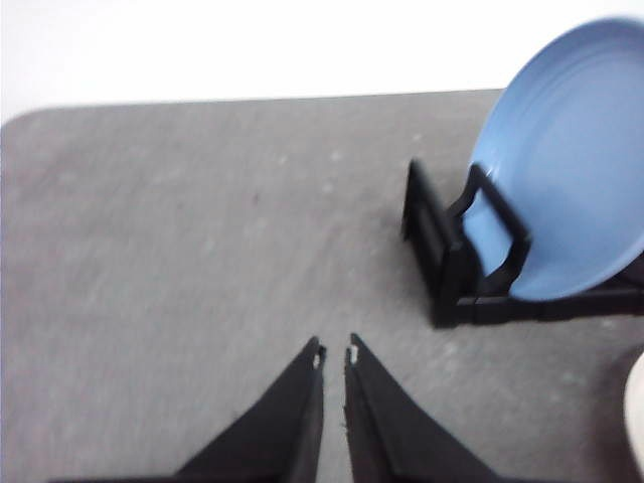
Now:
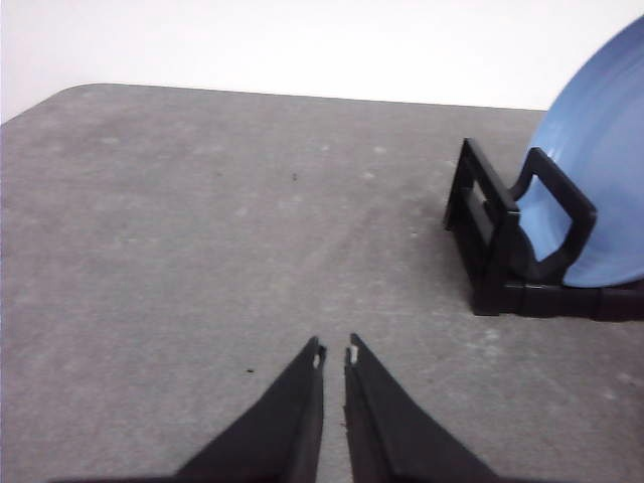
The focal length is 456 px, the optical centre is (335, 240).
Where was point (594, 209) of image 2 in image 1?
[530, 232]
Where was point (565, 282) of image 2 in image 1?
[510, 295]
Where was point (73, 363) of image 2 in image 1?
[70, 433]
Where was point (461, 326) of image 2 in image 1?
[423, 343]
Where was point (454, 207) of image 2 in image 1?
[408, 223]
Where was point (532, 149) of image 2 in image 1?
[473, 166]
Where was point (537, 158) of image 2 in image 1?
[479, 175]
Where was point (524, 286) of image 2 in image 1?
[475, 301]
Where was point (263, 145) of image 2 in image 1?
[221, 164]
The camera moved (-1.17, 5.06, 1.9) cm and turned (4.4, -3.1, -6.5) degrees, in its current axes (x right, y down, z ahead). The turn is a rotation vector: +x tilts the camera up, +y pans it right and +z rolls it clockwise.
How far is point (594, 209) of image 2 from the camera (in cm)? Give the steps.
Same point in image 1: (530, 232)
Lens distortion: small
Corrected for the turn = (530, 232) rotated by (-4.4, 3.1, 6.5) degrees = (558, 291)
Shift in y = 291 - 209 = 82 px
Pixels from centre = 291 - 240 = 51 px
Depth = (focal length * move down - pixels from centre * move ahead) / shift = (456 * 5.06 - 51 * 1.9) / 82 = (2307.36 - 96.9) / 82 = 2210.46 / 82 = 27.0 cm
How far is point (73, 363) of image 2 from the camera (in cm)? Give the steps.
Same point in image 1: (70, 433)
Lens distortion: small
Corrected for the turn = (70, 433) rotated by (-4.4, 3.1, 6.5) degrees = (72, 438)
Shift in y = 438 - 363 = 75 px
Pixels from centre = 438 - 240 = 198 px
Depth = (focal length * move down - pixels from centre * move ahead) / shift = (456 * 5.06 - 198 * 1.9) / 75 = (2307.36 - 376.2) / 75 = 1931.16 / 75 = 25.7 cm
